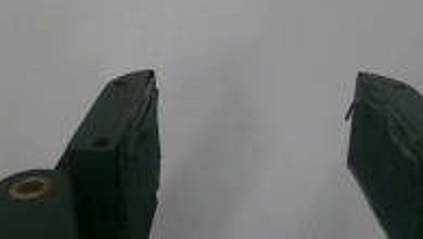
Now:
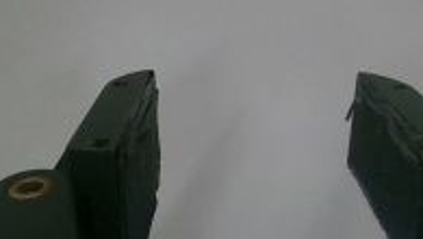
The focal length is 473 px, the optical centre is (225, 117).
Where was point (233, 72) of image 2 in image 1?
[240, 68]
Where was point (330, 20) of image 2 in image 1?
[343, 14]
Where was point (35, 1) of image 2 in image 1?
out of view
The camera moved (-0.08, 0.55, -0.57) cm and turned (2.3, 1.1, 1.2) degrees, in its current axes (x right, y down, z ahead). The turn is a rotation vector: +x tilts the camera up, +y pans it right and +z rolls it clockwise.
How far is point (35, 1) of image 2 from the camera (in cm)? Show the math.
In image 1: out of view, so can't triangulate
Depth by eye ≈ 17.0 cm
